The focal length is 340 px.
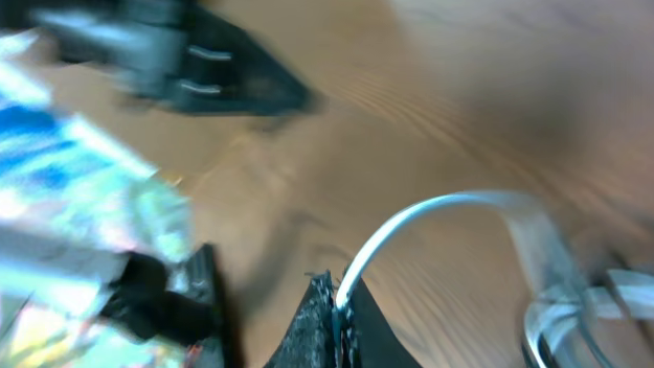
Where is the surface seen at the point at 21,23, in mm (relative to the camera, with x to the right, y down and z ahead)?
(-200, -105, 219)

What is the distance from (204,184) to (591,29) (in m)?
0.854

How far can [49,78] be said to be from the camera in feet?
2.494

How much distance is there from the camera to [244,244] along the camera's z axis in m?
0.606

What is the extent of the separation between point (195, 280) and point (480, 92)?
0.536m

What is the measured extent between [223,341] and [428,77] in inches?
19.96

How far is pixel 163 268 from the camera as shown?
0.457 meters

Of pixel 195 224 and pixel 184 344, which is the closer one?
pixel 184 344

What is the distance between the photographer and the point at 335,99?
2.414ft

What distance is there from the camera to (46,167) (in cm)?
83.6

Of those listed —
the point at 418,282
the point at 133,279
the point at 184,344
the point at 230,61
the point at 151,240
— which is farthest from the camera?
the point at 151,240

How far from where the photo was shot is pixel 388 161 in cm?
49.5

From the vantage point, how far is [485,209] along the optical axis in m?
0.352

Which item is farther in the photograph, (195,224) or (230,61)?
(195,224)

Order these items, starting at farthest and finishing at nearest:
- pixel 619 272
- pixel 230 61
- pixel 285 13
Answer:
pixel 285 13 > pixel 619 272 > pixel 230 61

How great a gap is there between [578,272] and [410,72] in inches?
17.32

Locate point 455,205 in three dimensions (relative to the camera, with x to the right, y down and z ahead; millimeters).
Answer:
(143, 24, 378)

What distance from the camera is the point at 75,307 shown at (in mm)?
369

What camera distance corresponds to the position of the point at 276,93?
0.687ft

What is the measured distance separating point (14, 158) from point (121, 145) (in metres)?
0.231

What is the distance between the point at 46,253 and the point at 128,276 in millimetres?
86

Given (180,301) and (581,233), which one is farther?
(180,301)

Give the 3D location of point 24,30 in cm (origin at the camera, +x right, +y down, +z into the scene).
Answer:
(-20.3, -10.3, 22.4)
